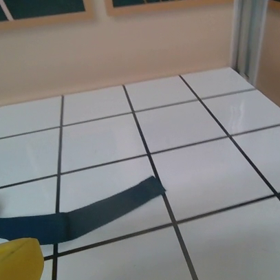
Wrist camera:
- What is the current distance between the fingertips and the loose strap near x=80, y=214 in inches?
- The distance from the fingertips to the loose strap near x=80, y=214 is 6.9 inches.
